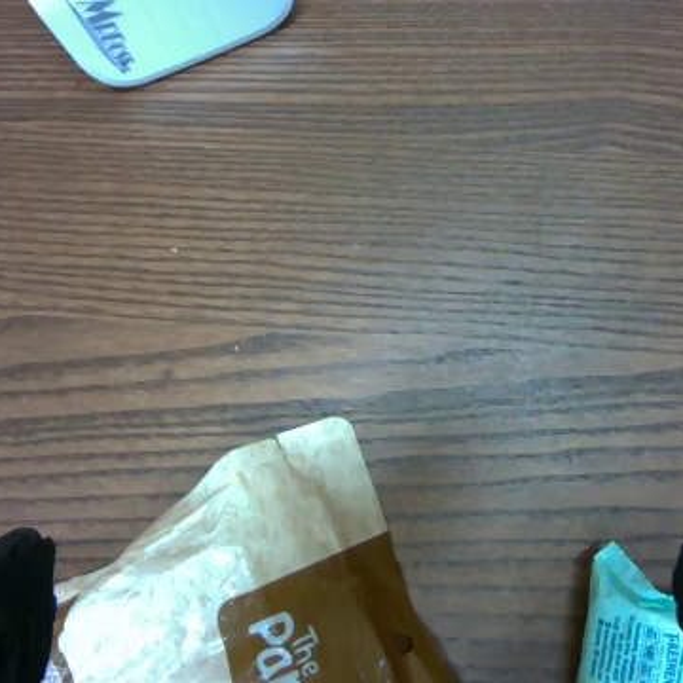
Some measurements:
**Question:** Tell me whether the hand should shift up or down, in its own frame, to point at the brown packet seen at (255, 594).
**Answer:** Down.

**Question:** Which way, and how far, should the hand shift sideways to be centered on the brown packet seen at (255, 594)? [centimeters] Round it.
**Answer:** 4 cm left.

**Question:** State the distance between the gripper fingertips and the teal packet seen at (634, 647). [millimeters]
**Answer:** About 125 mm.

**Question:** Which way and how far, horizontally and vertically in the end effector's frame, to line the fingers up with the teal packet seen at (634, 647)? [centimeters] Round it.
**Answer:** 7 cm right, 8 cm down.

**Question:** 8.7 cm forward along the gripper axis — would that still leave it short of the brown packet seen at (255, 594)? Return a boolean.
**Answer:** False

